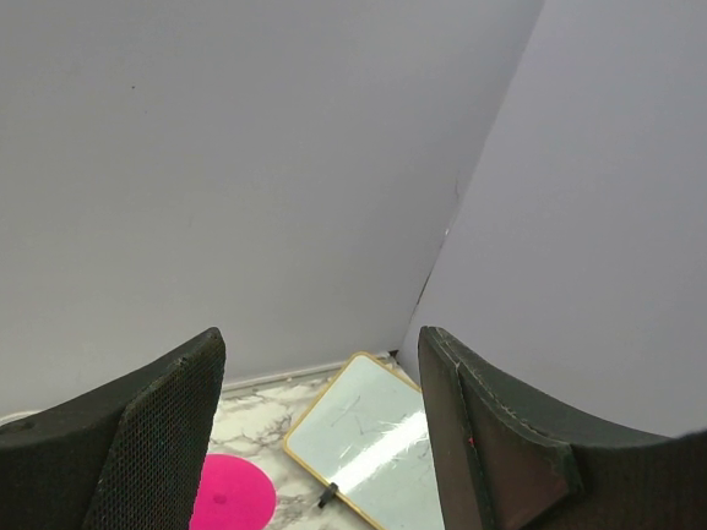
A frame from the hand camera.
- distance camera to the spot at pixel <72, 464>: 0.06 m.
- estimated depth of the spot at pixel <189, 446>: 0.11 m.
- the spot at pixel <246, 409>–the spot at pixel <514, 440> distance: 0.82 m.
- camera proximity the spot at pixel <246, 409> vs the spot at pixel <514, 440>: The spot at pixel <514, 440>.
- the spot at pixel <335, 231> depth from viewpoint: 0.83 m.
